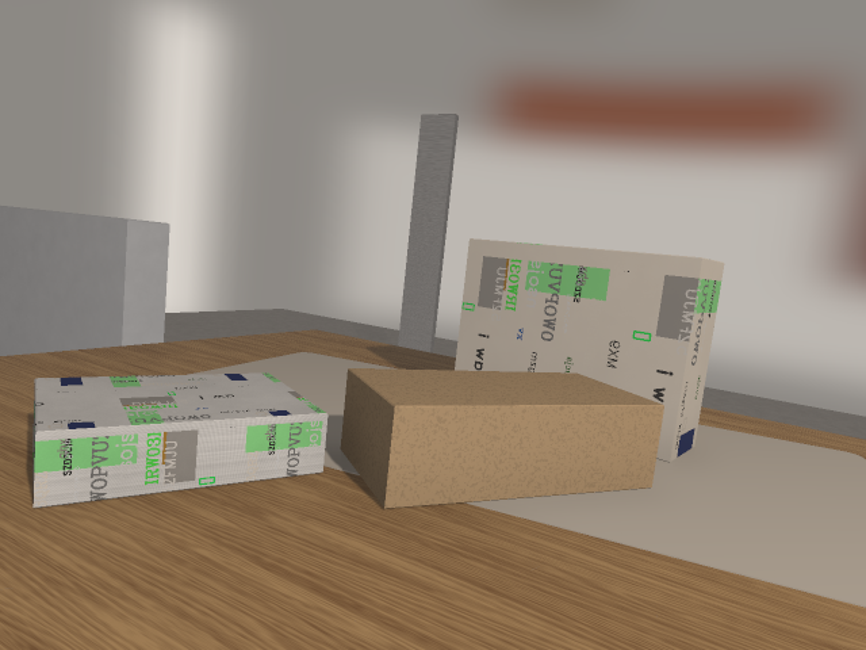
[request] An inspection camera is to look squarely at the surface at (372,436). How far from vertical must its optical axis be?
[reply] about 90°
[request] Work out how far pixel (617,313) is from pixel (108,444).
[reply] about 0.407 m
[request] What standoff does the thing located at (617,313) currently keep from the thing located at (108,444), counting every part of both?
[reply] about 0.220 m
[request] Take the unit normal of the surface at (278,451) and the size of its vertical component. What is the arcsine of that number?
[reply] about 0°
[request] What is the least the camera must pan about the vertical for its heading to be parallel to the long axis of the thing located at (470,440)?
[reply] about 66°
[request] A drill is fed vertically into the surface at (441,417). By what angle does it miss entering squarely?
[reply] about 90°
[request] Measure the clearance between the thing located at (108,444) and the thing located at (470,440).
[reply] about 0.023 m
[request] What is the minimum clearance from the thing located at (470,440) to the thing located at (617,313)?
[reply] about 0.028 m
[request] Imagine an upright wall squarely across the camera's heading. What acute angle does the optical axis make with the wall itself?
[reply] about 83°
